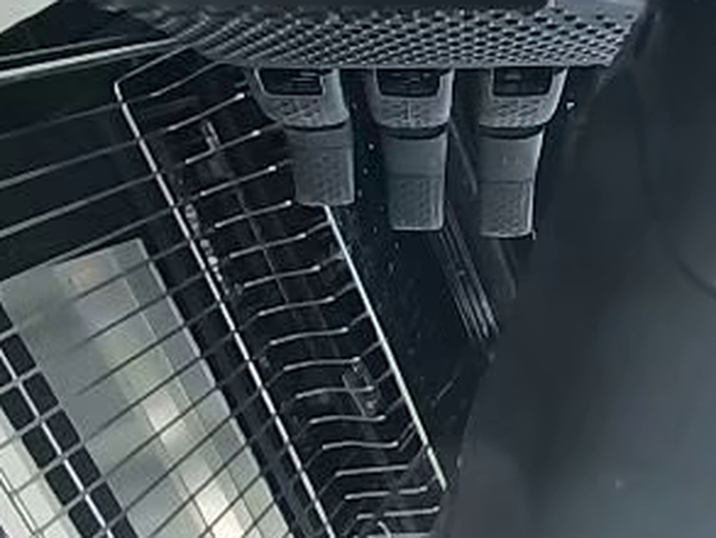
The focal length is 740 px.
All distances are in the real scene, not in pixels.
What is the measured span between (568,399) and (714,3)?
0.043 meters

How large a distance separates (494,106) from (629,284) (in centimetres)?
7.8

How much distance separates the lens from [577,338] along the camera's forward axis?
76 millimetres

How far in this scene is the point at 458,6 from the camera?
0.070 m

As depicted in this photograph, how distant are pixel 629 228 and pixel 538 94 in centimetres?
7.0

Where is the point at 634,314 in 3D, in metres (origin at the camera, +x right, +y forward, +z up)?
(0.027, 0.071, -0.005)

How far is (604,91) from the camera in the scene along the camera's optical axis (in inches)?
2.74

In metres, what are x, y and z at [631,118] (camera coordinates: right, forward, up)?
(0.026, 0.066, 0.014)

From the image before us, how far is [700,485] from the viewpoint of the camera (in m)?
0.077

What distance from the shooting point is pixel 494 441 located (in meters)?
0.091

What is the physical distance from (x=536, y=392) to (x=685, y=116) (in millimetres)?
36

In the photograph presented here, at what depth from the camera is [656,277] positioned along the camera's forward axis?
0.068 meters

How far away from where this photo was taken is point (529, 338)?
0.083 m

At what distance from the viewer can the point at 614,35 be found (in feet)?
0.296

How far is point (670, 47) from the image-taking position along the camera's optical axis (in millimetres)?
61

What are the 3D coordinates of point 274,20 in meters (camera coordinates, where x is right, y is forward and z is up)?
(-0.009, 0.083, 0.028)
